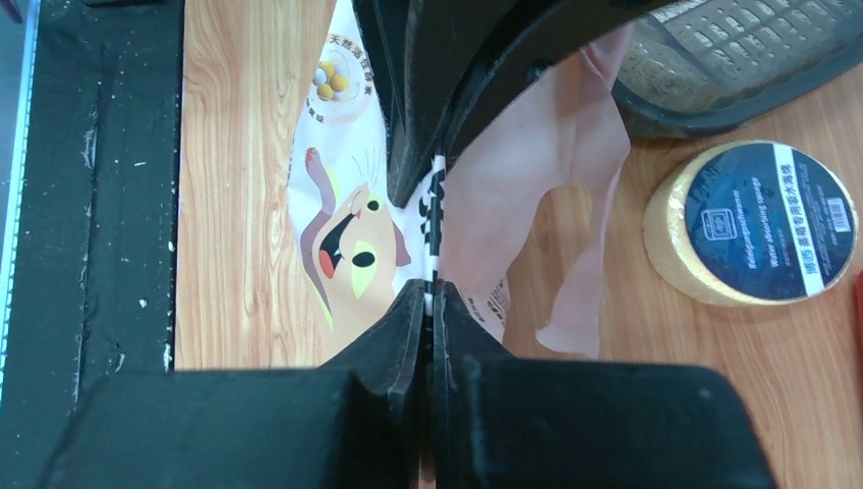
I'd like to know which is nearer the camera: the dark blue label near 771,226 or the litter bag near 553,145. the litter bag
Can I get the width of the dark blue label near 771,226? 9 cm
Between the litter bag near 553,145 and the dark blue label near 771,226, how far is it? 17 cm
